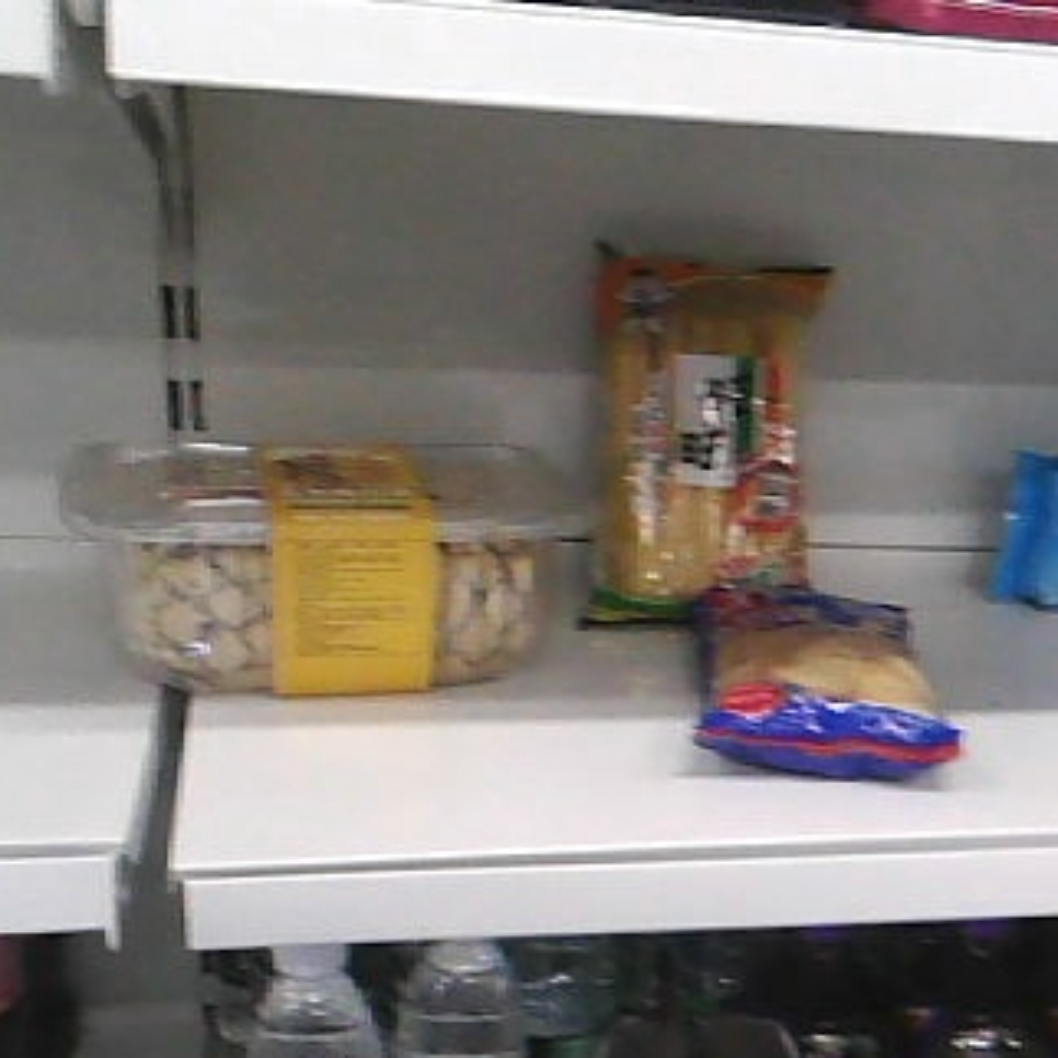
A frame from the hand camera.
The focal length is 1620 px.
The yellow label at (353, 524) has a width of 70 mm.
